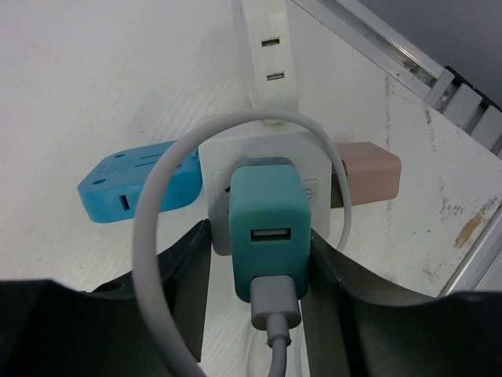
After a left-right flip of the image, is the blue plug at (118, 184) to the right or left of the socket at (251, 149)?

right

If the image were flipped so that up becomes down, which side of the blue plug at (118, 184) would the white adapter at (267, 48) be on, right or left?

right

